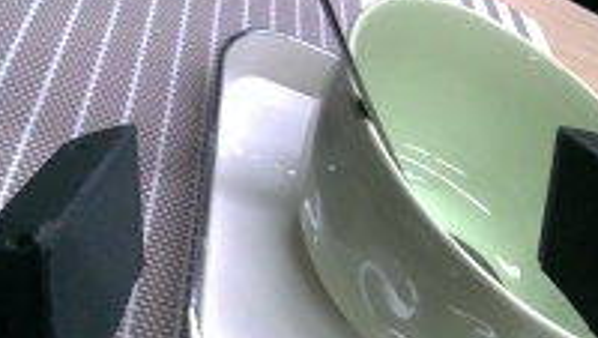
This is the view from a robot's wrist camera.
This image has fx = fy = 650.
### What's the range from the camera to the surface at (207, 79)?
9 in

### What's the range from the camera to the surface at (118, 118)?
8 in

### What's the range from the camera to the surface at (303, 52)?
10 in

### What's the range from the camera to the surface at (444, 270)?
5 in

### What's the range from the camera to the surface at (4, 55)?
8 in

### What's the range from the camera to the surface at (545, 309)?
9 in

